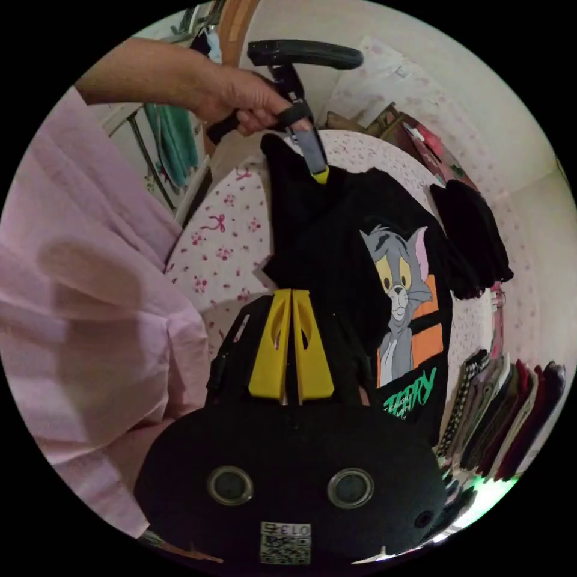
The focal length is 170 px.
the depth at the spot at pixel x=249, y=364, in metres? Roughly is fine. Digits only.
0.07

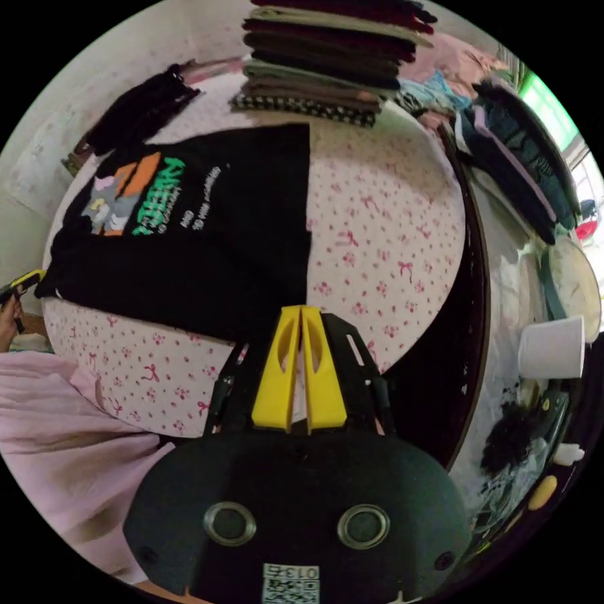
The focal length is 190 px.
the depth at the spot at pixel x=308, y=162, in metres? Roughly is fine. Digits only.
0.29

